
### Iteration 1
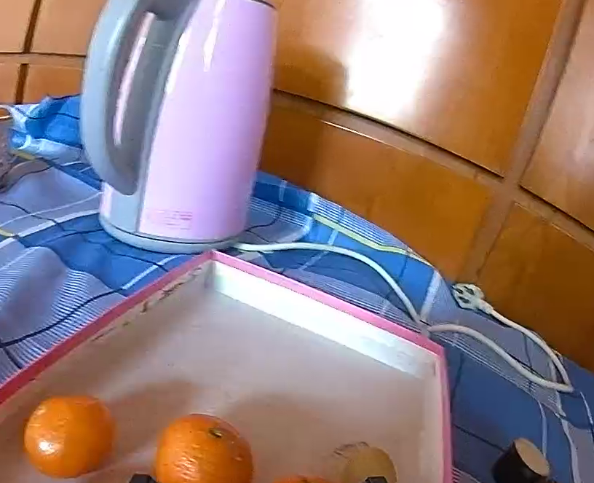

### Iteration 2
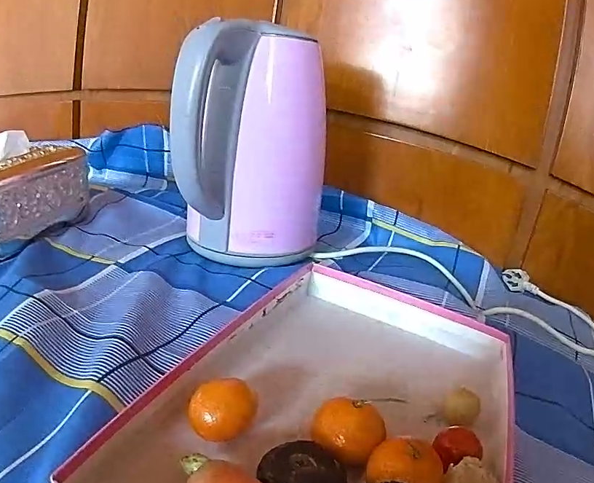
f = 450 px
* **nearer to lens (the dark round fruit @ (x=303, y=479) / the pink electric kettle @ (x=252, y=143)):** dark round fruit
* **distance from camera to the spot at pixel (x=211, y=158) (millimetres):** 402
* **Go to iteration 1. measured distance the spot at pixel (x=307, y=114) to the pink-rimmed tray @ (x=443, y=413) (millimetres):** 409
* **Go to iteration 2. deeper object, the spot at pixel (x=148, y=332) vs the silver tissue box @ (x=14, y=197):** silver tissue box @ (x=14, y=197)
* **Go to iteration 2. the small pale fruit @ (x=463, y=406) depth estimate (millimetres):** 257
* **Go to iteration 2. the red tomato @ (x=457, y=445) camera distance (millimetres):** 212
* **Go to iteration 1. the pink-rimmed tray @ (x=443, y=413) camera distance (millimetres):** 230
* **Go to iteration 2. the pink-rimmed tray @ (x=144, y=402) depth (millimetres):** 201
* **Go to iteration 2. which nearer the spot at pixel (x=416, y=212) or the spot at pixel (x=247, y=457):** spot at pixel (x=247, y=457)
